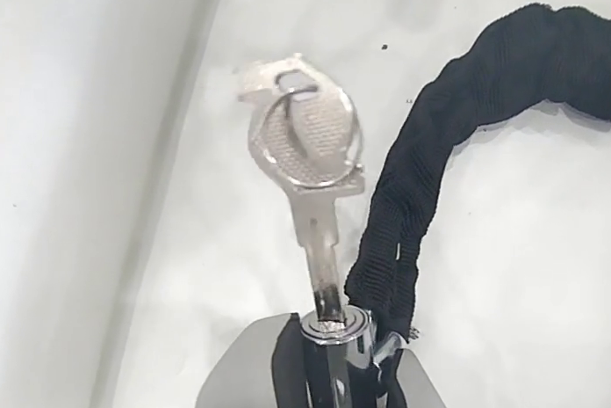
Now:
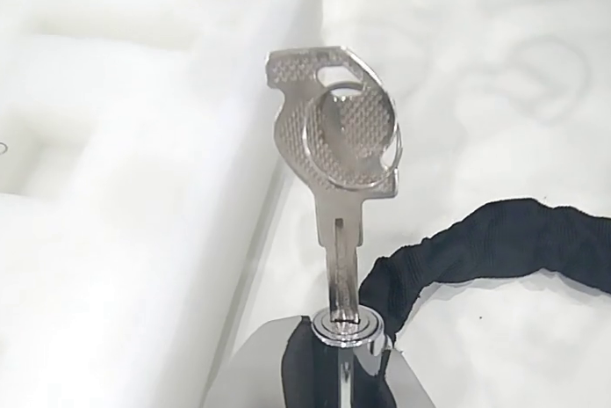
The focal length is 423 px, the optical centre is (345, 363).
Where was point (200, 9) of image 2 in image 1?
out of view
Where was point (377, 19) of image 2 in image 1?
out of view
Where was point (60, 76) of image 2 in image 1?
out of view
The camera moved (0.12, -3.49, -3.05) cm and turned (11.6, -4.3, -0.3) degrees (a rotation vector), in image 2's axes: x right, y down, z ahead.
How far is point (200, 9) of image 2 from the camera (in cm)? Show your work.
Match in image 1: out of view, so can't triangulate
Depth by eye ≈ 20.6 cm
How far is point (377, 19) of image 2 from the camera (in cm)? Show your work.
Match in image 1: out of view, so can't triangulate
Depth by eye ≈ 25.5 cm
